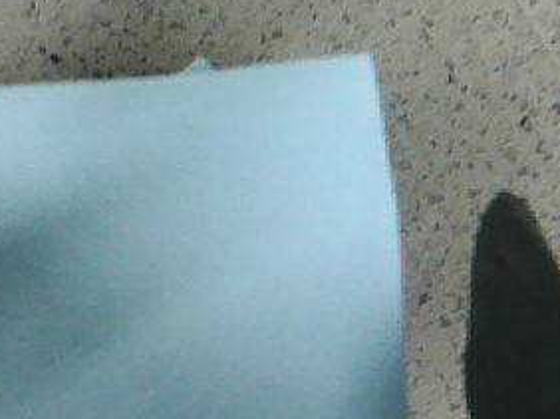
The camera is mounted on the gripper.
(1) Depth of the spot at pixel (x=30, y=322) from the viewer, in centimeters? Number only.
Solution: 12.0
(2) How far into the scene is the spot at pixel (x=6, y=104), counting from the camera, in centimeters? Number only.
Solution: 12.1
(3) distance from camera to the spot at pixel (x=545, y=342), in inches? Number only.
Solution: 4.0
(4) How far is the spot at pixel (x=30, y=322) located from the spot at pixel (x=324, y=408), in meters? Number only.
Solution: 0.038
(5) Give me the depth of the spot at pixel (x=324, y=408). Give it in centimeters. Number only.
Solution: 12.6
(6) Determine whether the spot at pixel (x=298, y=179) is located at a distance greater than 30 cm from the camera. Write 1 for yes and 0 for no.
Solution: 0
